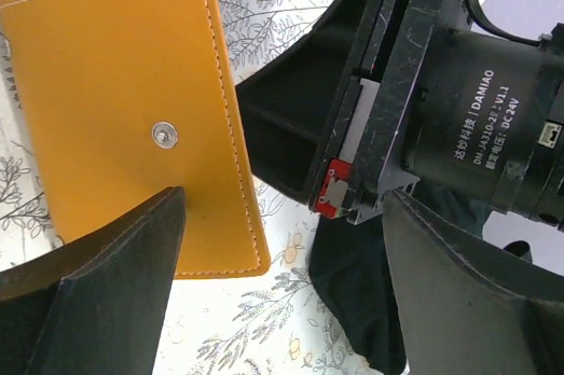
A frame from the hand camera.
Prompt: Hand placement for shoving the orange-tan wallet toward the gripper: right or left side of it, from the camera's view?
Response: left

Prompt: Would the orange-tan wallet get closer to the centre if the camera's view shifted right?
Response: no

